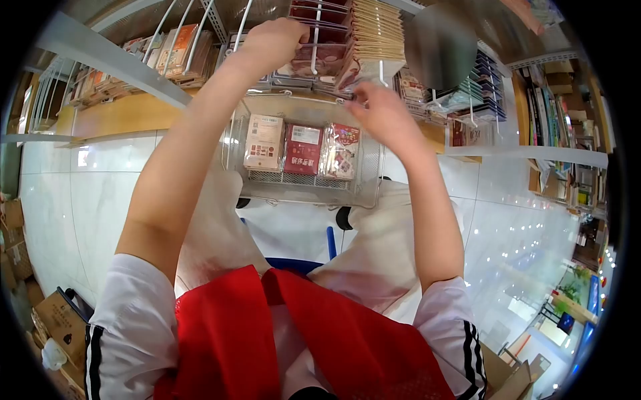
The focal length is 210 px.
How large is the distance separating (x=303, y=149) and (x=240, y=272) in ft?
1.349

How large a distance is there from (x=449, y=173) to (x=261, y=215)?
0.854m

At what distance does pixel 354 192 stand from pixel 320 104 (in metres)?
0.271

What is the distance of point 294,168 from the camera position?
1.889ft

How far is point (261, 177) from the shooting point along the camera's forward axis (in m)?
0.575

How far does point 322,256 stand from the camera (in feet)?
2.548

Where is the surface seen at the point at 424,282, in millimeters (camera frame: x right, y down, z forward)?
(174, 123, 255)

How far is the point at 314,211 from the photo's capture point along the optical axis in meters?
0.745

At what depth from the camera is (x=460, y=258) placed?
0.723 feet

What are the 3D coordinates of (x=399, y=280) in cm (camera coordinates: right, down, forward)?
(15.3, 13.6, 30.3)

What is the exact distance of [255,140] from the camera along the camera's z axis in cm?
51.1

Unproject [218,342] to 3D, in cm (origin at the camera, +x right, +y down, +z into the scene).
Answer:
(-8.0, 12.6, 13.6)

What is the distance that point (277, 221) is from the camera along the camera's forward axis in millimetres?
720

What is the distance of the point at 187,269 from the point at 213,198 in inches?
4.45

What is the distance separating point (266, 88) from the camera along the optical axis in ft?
1.771

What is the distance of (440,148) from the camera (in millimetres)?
693
